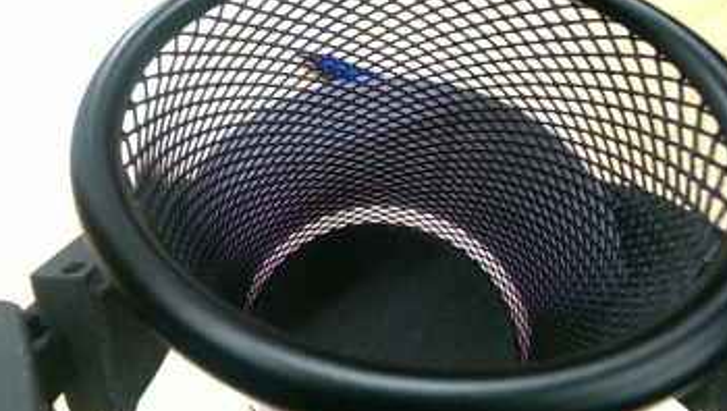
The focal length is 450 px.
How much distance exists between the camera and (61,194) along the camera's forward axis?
0.606 ft

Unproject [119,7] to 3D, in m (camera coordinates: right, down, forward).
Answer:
(-0.149, -0.121, 0.275)

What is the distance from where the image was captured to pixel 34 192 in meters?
0.184

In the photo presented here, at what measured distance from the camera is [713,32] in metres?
0.287

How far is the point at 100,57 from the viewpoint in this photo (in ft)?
0.797

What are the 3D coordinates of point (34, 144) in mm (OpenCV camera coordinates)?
(-148, -28, 201)

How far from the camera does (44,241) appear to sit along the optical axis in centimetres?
17.0

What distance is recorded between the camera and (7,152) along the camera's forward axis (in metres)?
0.197

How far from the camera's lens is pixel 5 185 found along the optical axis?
0.186 metres

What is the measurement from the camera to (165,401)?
0.136m

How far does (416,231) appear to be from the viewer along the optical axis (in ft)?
0.541

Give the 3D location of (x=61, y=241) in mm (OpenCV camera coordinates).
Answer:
(-115, 14, 170)
